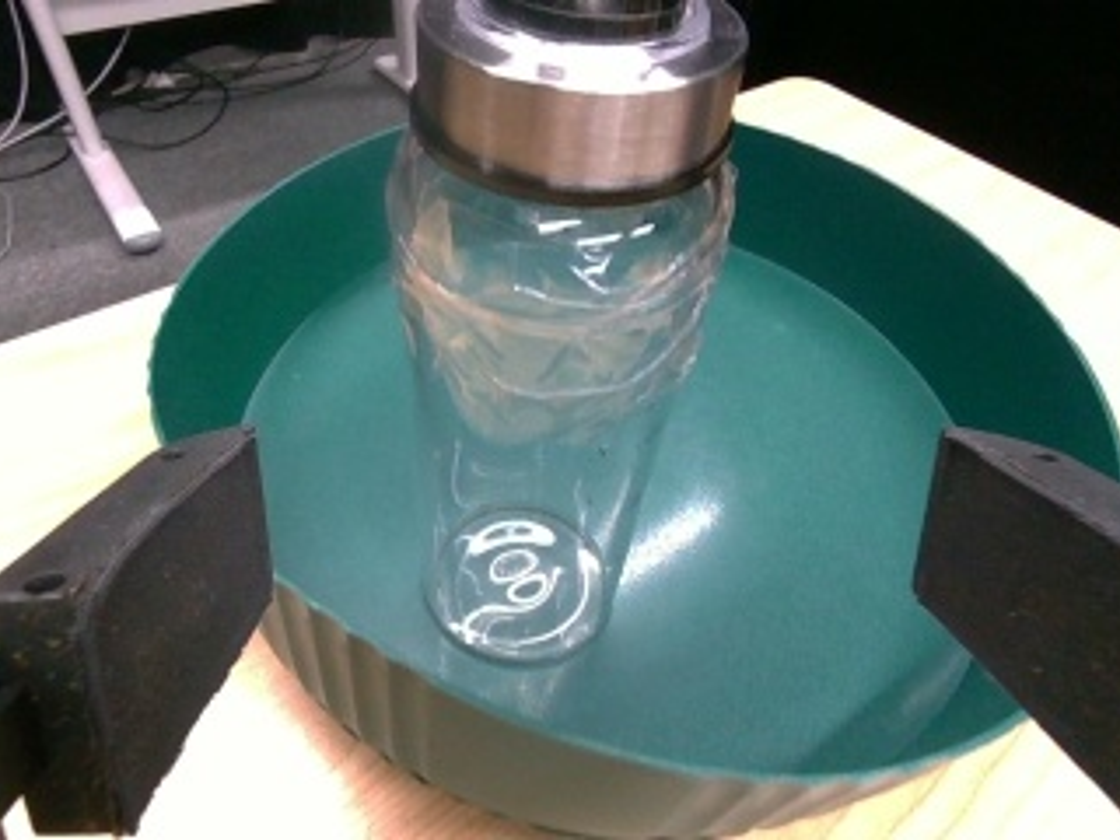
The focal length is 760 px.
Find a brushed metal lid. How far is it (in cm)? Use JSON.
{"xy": [572, 96], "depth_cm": 9.9}
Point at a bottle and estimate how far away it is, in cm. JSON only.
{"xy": [558, 190], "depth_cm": 10.8}
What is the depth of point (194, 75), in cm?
185.8
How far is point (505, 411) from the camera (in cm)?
13.7
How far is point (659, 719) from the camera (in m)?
0.219
